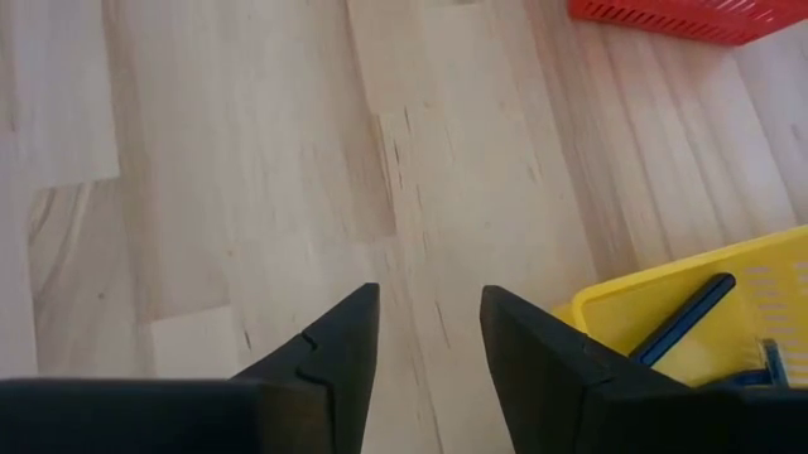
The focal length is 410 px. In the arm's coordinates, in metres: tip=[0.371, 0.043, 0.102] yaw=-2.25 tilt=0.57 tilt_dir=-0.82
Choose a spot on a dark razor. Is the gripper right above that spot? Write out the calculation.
Dark razor: pixel (683, 320)
Going straight down, the gripper lands at: (400, 305)
Offset right in the image: about 0.156 m
Offset up in the image: about -0.008 m
Image right, in the arm's axes = (cos(yaw), sin(yaw)) = (cos(-2.25), sin(-2.25)) = (-0.628, -0.778)
Image up, in the arm's axes = (-sin(yaw), cos(yaw)) = (0.778, -0.628)
Move = offset right * image right + offset up * image up = 0.156 * (-0.628, -0.778) + (-0.008) * (0.778, -0.628) = (-0.104, -0.116) m
Target = tip + move = (0.371, 0.043) + (-0.104, -0.116) = (0.267, -0.073) m
Length of the move = sqrt((-0.104)^2 + (-0.116)^2) = 0.156 m
Lined up (within 0.02 m)? 0.156 >= 0.02, so no
